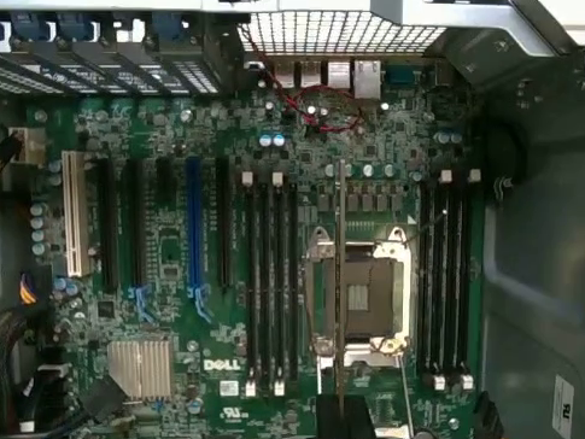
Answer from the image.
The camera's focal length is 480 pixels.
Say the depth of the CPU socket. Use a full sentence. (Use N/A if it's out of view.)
Relative to the camera, the CPU socket sits at a depth of 34.7 cm.
